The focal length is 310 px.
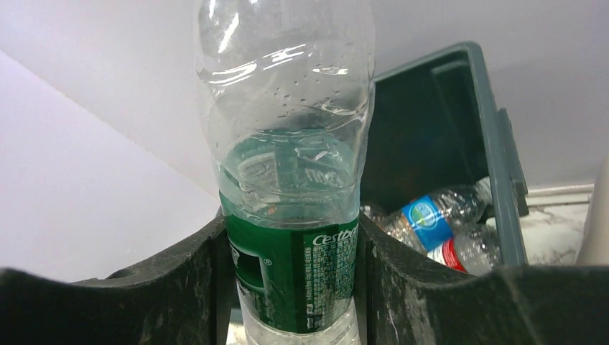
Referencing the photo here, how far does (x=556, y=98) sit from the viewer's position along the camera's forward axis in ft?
1.257

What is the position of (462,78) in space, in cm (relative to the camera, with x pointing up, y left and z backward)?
(9.8, -15.8, -31.5)

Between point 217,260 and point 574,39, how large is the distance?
41.7 centimetres

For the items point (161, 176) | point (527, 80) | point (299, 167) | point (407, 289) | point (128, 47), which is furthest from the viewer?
point (161, 176)

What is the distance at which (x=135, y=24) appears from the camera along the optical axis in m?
0.478

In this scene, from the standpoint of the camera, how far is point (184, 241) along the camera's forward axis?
0.101 meters

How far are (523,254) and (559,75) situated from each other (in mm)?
308

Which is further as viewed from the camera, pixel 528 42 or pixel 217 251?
pixel 528 42

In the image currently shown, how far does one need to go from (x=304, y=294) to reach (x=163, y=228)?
82.6 centimetres

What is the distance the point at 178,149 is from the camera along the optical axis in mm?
775

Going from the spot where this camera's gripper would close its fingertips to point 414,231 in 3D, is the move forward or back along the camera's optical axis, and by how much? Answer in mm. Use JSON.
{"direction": "forward", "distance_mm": 253}

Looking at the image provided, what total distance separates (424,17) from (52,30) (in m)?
0.622

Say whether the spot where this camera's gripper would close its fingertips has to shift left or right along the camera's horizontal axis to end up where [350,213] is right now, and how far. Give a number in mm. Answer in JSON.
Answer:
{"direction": "right", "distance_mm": 22}

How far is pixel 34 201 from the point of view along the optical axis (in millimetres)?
639

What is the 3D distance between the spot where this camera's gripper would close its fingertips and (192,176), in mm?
797

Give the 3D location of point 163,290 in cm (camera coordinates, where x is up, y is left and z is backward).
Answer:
(-2.5, 3.1, -6.6)

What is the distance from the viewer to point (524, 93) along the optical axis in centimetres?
39.1

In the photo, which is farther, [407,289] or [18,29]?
[18,29]

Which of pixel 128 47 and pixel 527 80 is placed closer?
pixel 527 80

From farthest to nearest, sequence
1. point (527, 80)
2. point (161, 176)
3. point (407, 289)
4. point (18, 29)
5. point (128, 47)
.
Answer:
1. point (161, 176)
2. point (18, 29)
3. point (128, 47)
4. point (527, 80)
5. point (407, 289)

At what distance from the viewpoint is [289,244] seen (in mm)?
97

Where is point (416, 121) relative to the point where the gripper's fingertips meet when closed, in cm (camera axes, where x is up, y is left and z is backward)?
(8.4, -14.3, -23.5)

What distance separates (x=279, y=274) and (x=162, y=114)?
65.9 centimetres

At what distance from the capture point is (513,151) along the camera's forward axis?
0.216 meters

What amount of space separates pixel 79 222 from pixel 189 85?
1.376ft

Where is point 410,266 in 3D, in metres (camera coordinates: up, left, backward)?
(-0.023, -0.026, -0.078)

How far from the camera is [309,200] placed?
0.322ft
